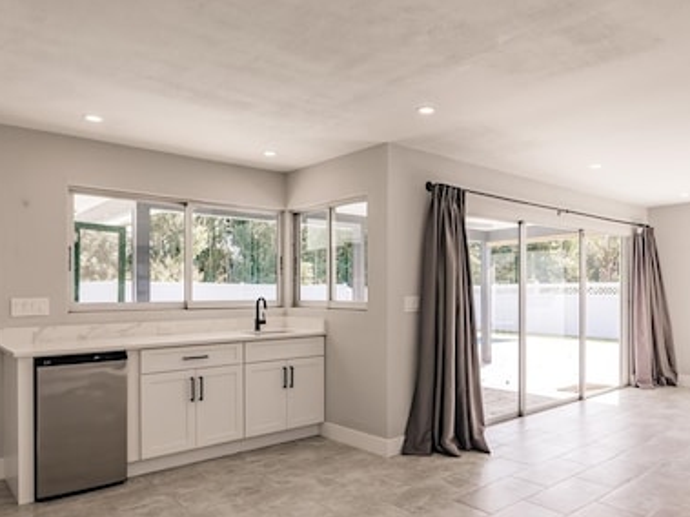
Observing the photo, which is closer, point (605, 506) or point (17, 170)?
point (605, 506)

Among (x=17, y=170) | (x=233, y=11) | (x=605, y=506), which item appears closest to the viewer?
(x=233, y=11)

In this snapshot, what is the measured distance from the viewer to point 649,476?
3.51 metres

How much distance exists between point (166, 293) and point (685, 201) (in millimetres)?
6559

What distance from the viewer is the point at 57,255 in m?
4.30

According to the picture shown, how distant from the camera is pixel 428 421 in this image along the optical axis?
429 cm

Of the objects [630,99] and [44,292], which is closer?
[630,99]

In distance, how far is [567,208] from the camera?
6.08 meters

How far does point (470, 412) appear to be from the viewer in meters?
4.35

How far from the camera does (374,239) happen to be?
4.47 m

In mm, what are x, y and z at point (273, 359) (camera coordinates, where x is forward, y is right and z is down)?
(4578, -585, 870)

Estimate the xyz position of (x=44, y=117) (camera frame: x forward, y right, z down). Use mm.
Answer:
(3954, -2023, -946)

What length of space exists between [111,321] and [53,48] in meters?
2.29

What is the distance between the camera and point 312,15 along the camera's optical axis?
2.45m

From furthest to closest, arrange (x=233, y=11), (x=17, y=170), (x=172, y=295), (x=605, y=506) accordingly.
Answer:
1. (x=172, y=295)
2. (x=17, y=170)
3. (x=605, y=506)
4. (x=233, y=11)

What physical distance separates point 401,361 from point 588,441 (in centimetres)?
181

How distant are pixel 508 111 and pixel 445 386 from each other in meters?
2.21

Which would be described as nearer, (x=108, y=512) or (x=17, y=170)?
(x=108, y=512)

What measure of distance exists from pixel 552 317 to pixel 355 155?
3.12m

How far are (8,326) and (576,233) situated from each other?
5.75 metres

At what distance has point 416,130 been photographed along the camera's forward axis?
4036 millimetres

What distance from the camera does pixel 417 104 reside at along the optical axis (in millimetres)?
3496

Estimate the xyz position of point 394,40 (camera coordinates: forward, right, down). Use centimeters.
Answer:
(265, 25, -104)
